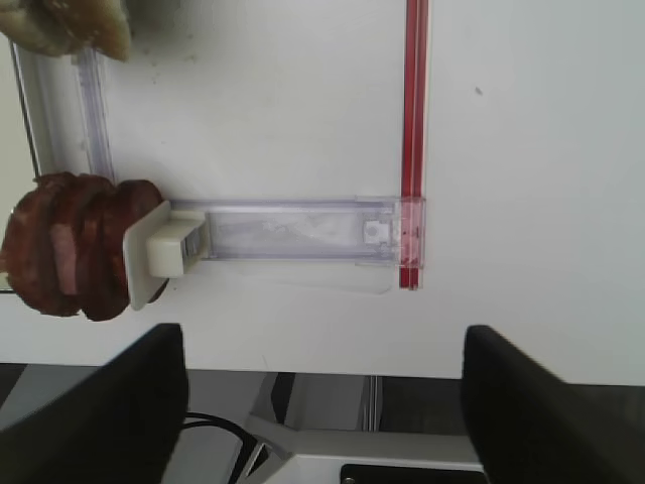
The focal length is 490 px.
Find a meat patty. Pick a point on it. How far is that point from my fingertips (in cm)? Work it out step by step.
Where the fingertips would meet: pixel (324, 362), depth ≈ 11.9 cm
Meat patty: pixel (75, 199), depth ≈ 22.2 cm
Forward = object depth - fingertip depth = 22.2 - 11.9 = 10.3 cm
Right of the fingertips ≈ -11.2 cm
Down from the fingertips ≈ -4.5 cm
Distance = √(forward² + right² + down²) = √(10.3² + (-11.2)² + (-4.5)²) = 15.9 cm
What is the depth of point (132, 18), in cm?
24.3
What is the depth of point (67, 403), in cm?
8.2
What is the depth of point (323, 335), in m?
0.286
